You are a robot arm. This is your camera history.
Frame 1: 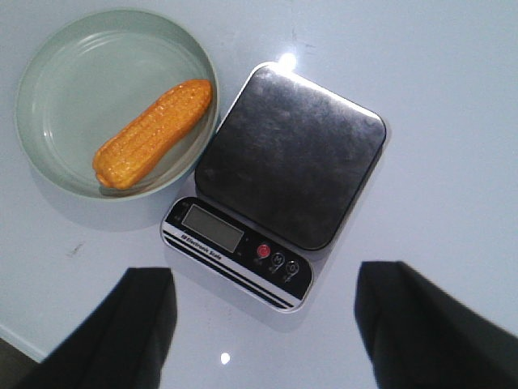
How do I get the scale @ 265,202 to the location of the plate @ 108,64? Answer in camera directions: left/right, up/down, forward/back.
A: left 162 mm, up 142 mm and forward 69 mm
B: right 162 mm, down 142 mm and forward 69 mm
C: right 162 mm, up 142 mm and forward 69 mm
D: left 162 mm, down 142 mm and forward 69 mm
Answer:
A: left 162 mm, up 142 mm and forward 69 mm
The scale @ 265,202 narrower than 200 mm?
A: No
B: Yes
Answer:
B: Yes
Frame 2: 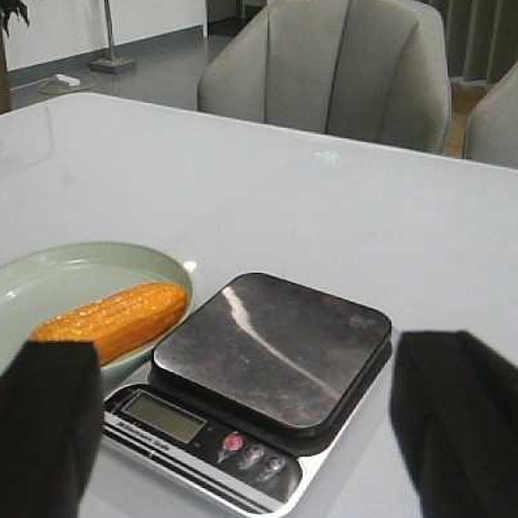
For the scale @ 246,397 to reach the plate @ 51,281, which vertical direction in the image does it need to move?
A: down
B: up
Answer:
B: up
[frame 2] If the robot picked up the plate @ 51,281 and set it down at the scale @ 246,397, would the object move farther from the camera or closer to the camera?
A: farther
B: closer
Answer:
B: closer
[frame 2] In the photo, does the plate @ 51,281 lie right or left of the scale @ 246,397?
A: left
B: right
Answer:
A: left
